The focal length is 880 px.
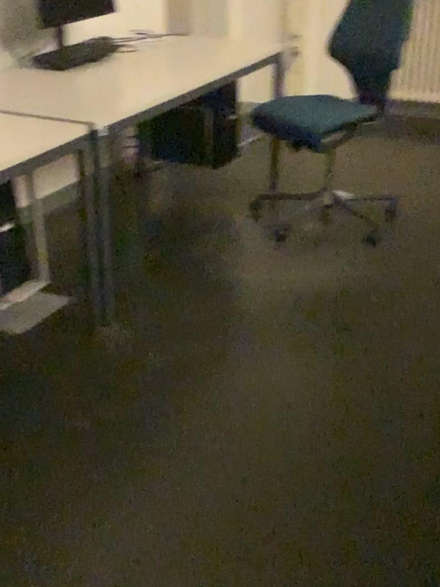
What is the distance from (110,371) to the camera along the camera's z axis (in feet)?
9.22

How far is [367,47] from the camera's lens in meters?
3.80

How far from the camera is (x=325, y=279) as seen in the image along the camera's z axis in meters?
3.45

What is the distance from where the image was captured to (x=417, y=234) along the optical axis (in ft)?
12.7

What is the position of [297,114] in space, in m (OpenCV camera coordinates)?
(0.35, -0.80, 3.93)

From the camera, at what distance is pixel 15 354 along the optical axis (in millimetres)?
2904

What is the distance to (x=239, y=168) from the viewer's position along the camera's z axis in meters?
4.79

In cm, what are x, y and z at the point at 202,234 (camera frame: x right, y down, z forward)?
(-8, -26, 388)

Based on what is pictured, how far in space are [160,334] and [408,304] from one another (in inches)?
36.7

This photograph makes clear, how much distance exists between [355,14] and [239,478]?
233cm

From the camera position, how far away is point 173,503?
7.28ft

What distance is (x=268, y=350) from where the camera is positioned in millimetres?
2943

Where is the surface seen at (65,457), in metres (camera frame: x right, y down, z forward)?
(-0.42, 0.45, 2.39)

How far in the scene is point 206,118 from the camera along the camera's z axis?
4188mm
